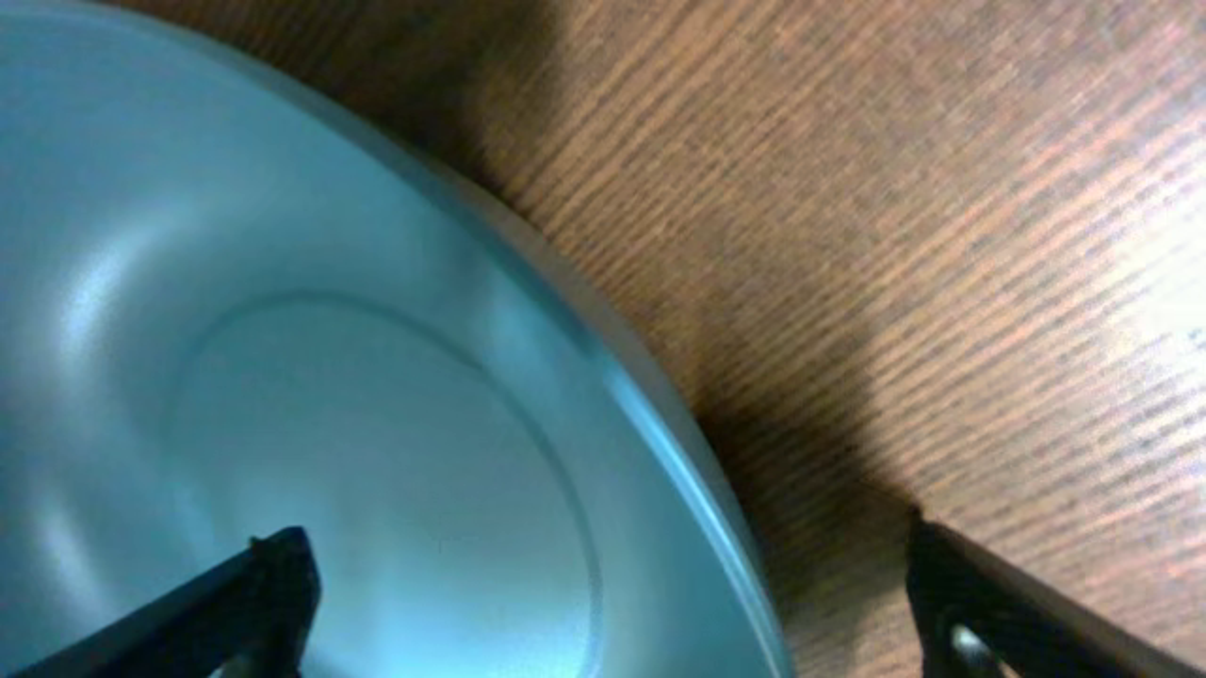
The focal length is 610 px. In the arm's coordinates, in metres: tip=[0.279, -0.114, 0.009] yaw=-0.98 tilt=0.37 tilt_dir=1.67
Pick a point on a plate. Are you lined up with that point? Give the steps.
Plate: pixel (311, 351)
Going straight down, the gripper lands at: (618, 523)
Offset right in the image ≈ -0.065 m
Offset up in the image ≈ 0.024 m
Image right, in the arm's axes = (cos(yaw), sin(yaw)) = (cos(-0.98), sin(-0.98)) = (0.557, -0.830)
Image up, in the arm's axes = (-sin(yaw), cos(yaw)) = (0.830, 0.557)
Move = offset right · image right + offset up · image up = -0.065 · (0.557, -0.830) + 0.024 · (0.830, 0.557) = (-0.016, 0.067) m
Goal = tip + move = (0.279, -0.114) + (-0.016, 0.067) = (0.263, -0.047) m
Distance to move = √((-0.016)² + 0.067²) = 0.069 m
Lined up (within 0.02 m)? 0.069 ≥ 0.02, so no
